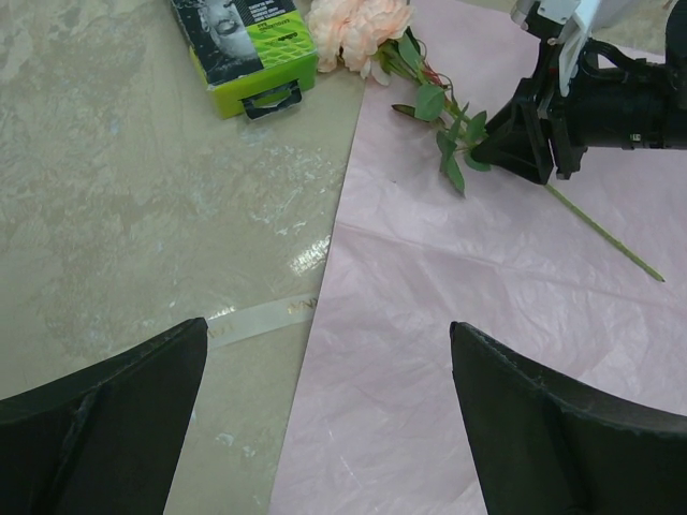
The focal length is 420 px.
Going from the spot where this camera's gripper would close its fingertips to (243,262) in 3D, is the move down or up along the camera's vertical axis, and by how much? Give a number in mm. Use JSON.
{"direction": "up", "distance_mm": 23}

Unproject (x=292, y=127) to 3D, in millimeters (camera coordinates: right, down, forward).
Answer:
(-55, -127, 397)

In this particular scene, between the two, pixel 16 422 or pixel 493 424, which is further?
pixel 493 424

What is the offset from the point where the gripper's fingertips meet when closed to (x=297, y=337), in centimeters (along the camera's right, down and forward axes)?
(-3.8, 4.4, 22.3)

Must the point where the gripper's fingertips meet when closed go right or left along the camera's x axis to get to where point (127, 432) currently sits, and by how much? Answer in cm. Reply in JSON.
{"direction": "left", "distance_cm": 4.2}

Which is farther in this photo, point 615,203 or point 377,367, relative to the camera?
point 615,203

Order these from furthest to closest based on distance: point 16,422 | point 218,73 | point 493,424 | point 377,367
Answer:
point 377,367 > point 218,73 > point 493,424 > point 16,422

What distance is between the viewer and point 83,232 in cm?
35.9

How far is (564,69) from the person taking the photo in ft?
0.908

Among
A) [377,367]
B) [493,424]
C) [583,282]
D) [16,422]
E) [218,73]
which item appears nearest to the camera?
[16,422]

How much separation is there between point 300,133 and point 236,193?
0.083 metres

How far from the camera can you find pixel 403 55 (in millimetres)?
377

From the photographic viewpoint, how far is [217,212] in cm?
37.7

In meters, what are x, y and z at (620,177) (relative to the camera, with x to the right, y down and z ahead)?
(0.286, -0.088, 0.437)

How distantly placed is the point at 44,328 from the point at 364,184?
11.91 inches

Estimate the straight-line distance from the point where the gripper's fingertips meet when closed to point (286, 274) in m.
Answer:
0.235

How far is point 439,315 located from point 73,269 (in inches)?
12.78

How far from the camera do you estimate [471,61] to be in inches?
16.96

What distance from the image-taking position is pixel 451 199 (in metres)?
0.407

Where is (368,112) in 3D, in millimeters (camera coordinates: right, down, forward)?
(18, -145, 407)

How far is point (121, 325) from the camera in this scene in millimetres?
353

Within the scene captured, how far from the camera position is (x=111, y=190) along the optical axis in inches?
14.44

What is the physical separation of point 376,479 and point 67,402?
34.0 centimetres

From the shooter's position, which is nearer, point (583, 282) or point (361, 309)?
point (361, 309)

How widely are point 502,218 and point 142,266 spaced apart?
339mm

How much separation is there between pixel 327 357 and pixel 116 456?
287 millimetres

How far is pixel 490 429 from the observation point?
109 mm
